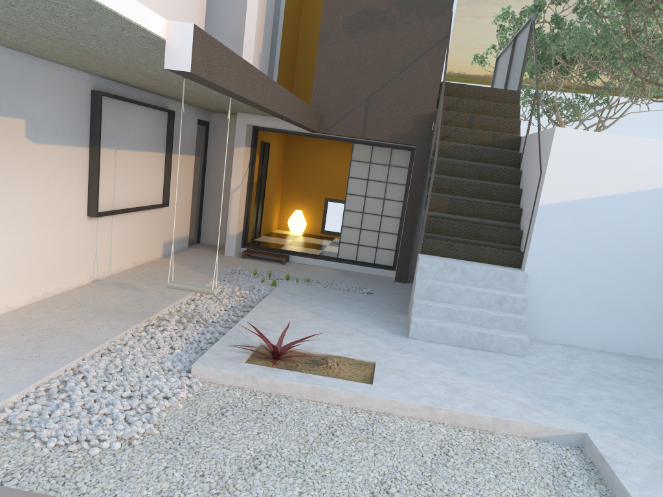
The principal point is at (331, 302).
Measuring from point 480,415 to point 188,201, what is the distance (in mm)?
6374

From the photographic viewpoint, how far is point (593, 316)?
244 inches

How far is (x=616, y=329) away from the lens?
6195mm

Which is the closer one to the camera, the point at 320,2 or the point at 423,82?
the point at 423,82

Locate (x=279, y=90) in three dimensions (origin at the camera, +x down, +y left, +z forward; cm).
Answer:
(-202, 49, 543)

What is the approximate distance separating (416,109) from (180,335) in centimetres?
481

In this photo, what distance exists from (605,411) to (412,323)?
191cm

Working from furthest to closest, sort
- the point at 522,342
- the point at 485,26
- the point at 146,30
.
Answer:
1. the point at 485,26
2. the point at 522,342
3. the point at 146,30

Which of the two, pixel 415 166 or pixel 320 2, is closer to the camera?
pixel 415 166

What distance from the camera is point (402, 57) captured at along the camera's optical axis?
7.82 m

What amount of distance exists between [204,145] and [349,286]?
12.0ft

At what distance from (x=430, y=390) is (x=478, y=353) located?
4.36 ft

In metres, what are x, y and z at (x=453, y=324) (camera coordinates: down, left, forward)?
(0.22, -1.23, 5.75)

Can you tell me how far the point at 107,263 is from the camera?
22.0ft

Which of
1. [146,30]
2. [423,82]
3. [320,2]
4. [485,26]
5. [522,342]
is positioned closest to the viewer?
[146,30]

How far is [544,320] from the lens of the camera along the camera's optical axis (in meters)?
6.27

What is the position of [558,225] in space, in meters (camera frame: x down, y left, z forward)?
(-0.81, -2.39, 6.03)

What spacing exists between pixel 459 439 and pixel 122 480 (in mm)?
2179

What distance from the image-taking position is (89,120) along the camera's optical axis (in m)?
5.85

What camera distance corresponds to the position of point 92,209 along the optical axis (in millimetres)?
6064

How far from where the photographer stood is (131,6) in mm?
2790

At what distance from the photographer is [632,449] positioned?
12.6ft

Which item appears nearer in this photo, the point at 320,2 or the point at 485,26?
the point at 320,2
